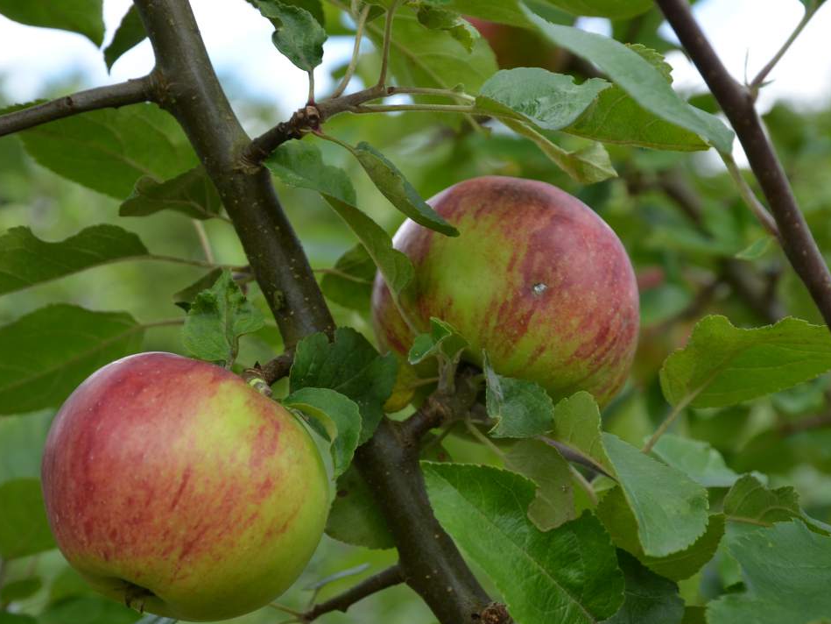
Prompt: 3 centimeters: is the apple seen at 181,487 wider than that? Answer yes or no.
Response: Yes

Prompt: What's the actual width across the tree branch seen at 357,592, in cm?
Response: Approx. 0.4 centimeters

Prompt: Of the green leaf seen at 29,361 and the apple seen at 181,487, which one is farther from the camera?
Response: The green leaf

